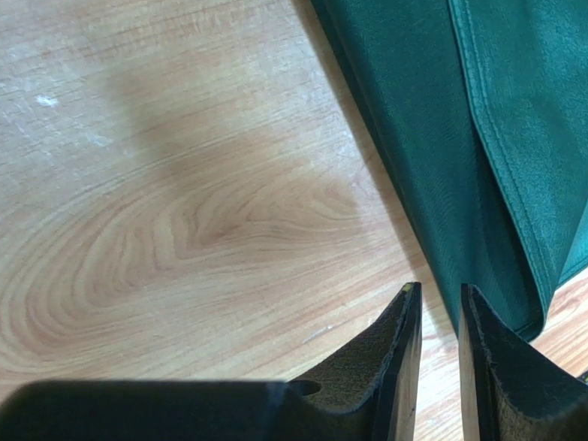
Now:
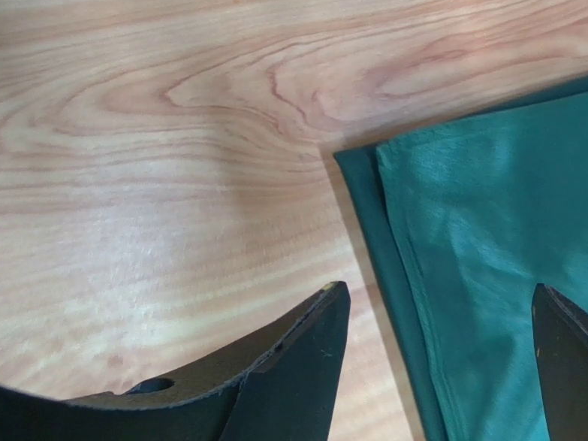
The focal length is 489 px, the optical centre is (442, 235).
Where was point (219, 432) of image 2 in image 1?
on the gripper
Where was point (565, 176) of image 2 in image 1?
out of view
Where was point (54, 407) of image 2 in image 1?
on the gripper
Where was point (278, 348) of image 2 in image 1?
on the gripper
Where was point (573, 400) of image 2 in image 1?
on the gripper
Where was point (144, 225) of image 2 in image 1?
out of view
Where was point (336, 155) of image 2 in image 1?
out of view
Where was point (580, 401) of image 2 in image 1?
on the gripper
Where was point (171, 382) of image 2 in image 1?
on the gripper
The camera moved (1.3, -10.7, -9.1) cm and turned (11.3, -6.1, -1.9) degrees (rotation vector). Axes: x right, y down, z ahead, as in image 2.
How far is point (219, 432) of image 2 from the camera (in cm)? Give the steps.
Same point in image 1: it moves with the camera, so can't triangulate
Depth by eye ~ 6.4 cm
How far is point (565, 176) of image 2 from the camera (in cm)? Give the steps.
Same point in image 1: out of view, so can't triangulate
Depth by eye ~ 26.6 cm
